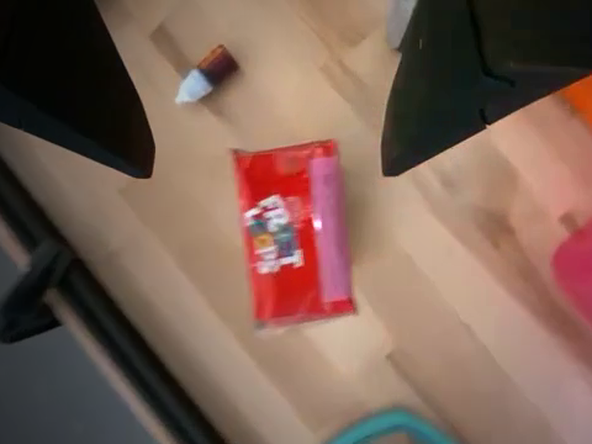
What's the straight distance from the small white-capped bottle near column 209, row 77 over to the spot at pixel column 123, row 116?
18.9 centimetres
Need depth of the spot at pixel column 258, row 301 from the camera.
15.7 centimetres
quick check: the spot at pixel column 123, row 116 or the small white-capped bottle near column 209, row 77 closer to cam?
the spot at pixel column 123, row 116
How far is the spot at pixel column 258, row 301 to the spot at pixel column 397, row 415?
16.7 centimetres
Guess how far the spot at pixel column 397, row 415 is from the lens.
26.5 centimetres
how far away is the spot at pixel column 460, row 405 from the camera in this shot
27.0 centimetres
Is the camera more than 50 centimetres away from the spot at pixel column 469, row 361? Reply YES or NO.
NO
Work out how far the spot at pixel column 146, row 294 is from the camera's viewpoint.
28.7 centimetres
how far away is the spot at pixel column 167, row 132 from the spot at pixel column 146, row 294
11.6 centimetres
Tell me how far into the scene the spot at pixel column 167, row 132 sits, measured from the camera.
28.2 centimetres
